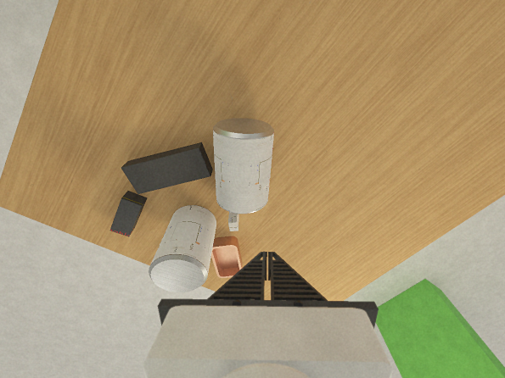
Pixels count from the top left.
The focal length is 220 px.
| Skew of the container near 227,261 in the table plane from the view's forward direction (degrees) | 4 deg |
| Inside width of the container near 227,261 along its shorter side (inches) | 1.6 inches |
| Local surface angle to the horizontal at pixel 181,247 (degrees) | 90 deg |
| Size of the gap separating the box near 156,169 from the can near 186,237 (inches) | 1.9 inches |
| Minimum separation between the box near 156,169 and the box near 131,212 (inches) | 0.7 inches |
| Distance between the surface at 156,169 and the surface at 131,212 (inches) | 3.6 inches |
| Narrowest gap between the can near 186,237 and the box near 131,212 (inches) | 1.8 inches |
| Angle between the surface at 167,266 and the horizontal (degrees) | 0 deg |
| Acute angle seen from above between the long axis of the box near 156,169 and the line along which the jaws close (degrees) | 13 deg |
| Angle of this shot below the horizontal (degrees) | 58 deg |
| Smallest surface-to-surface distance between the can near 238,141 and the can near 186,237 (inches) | 1.9 inches |
